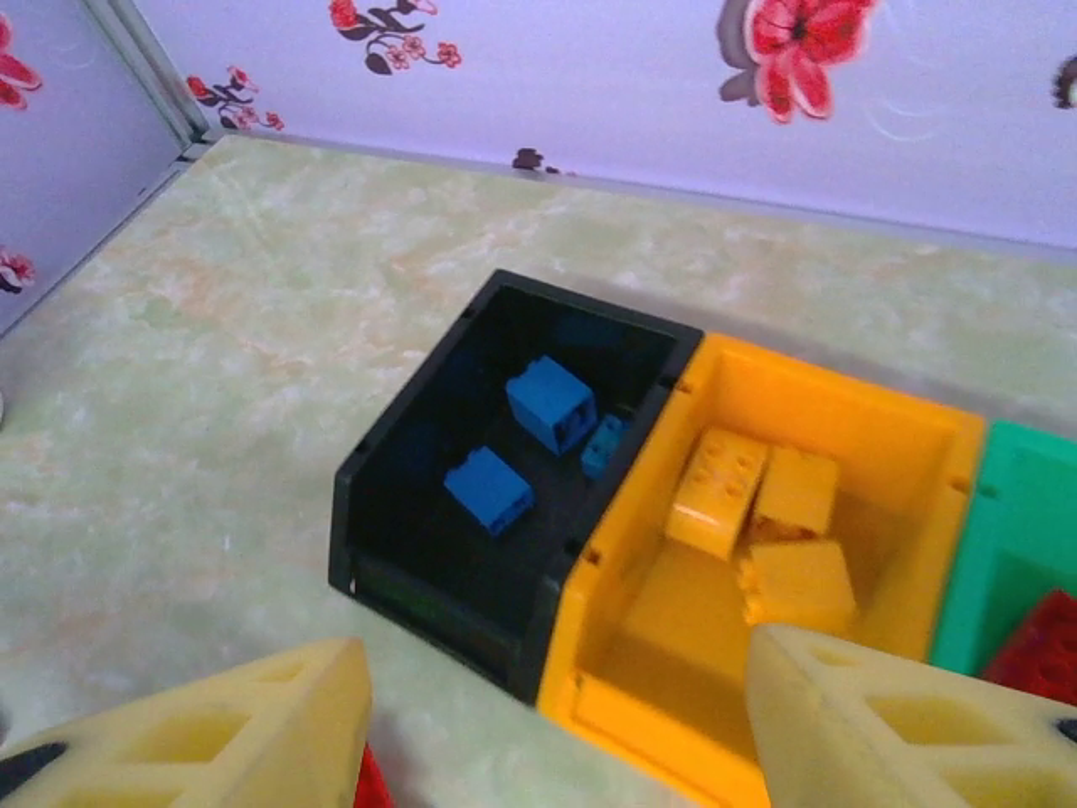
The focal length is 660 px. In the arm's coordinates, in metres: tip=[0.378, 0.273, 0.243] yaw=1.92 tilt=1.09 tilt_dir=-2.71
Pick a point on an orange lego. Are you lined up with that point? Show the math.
Orange lego: at (724, 472)
Spot straight below the gripper: below the picture
Gap right in the picture ≈ 0.053 m
Gap up in the picture ≈ 0.134 m
Picture right, in the arm's axes = (cos(yaw), sin(yaw)) = (cos(1.92), sin(1.92)) = (-0.342, 0.940)
Picture up, in the arm's axes = (-sin(yaw), cos(yaw)) = (-0.940, -0.342)
Move = gap right × picture right + gap up × picture up = 0.053 × (-0.342, 0.940) + 0.134 × (-0.940, -0.342) = (-0.144, 0.004) m
New position = tip + move = (0.378, 0.273) + (-0.144, 0.004) = (0.234, 0.277) m
Length of the move = √((-0.144)² + 0.004²) = 0.144 m
Lined up (within 0.02 m)? 0.144 ≥ 0.02, so no
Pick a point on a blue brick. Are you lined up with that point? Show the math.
Blue brick: at (495, 495)
Spot straight below the gripper: below the picture
Gap right in the picture ≈ -0.062 m
Gap up in the picture ≈ 0.145 m
Picture right, in the arm's axes = (cos(yaw), sin(yaw)) = (cos(1.92), sin(1.92)) = (-0.342, 0.940)
Picture up, in the arm's axes = (-sin(yaw), cos(yaw)) = (-0.940, -0.342)
Move = gap right × picture right + gap up × picture up = -0.062 × (-0.342, 0.940) + 0.145 × (-0.940, -0.342) = (-0.115, -0.108) m
New position = tip + move = (0.378, 0.273) + (-0.115, -0.108) = (0.263, 0.165) m
Length of the move = √((-0.115)² + (-0.108)²) = 0.158 m
Lined up (within 0.02 m)? 0.158 ≥ 0.02, so no
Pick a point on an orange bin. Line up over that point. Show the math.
Orange bin: at (648, 647)
Spot straight below the gripper: below the picture
Gap right in the picture ≈ 0.009 m
Gap up in the picture ≈ 0.068 m
Picture right, in the arm's axes = (cos(yaw), sin(yaw)) = (cos(1.92), sin(1.92)) = (-0.342, 0.940)
Picture up, in the arm's axes = (-sin(yaw), cos(yaw)) = (-0.940, -0.342)
Move = gap right × picture right + gap up × picture up = 0.009 × (-0.342, 0.940) + 0.068 × (-0.940, -0.342) = (-0.067, -0.015) m
New position = tip + move = (0.378, 0.273) + (-0.067, -0.015) = (0.311, 0.258) m
Length of the move = √((-0.067)² + (-0.015)²) = 0.069 m
Lined up already (within 0.02 m)? 0.069 ≥ 0.02, so no
